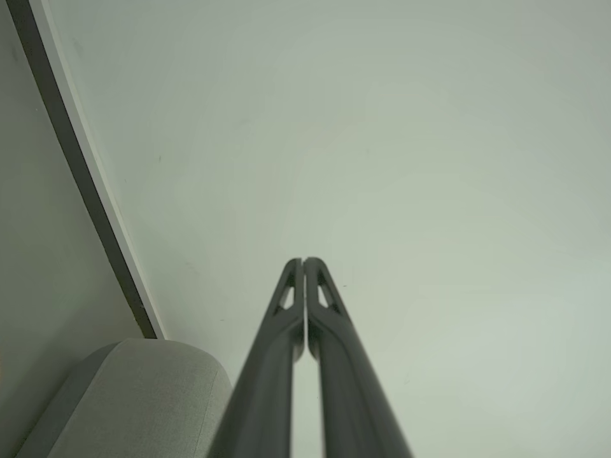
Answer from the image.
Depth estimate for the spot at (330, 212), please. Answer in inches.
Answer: 27.5 in
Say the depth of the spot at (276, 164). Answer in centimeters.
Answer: 64.1 cm
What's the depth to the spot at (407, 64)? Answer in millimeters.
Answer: 544 mm
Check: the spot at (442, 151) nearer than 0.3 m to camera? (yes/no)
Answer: no
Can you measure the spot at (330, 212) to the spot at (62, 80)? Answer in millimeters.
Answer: 568 mm
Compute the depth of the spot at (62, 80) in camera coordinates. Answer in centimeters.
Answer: 54.4 cm
